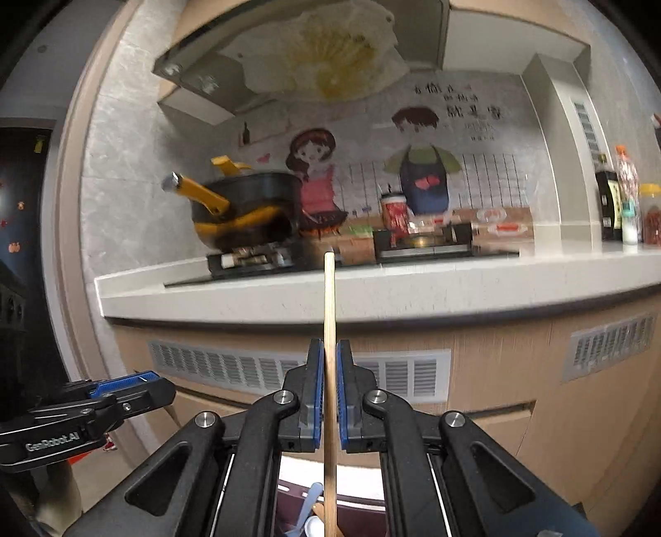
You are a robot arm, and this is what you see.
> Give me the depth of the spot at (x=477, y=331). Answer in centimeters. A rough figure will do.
The spot at (x=477, y=331) has a depth from the camera of 27 cm.
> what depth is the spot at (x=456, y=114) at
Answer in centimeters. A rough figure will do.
Measured from the camera, the spot at (x=456, y=114) is 66 cm away.
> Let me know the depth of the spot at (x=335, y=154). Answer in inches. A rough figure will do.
The estimated depth of the spot at (x=335, y=154) from the camera is 32 in.
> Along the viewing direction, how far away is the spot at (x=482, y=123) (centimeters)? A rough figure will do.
The spot at (x=482, y=123) has a depth from the camera of 64 cm.
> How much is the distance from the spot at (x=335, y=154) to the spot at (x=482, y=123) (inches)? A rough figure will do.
The estimated distance from the spot at (x=482, y=123) to the spot at (x=335, y=154) is 22 in.
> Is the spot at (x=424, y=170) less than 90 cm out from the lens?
Yes
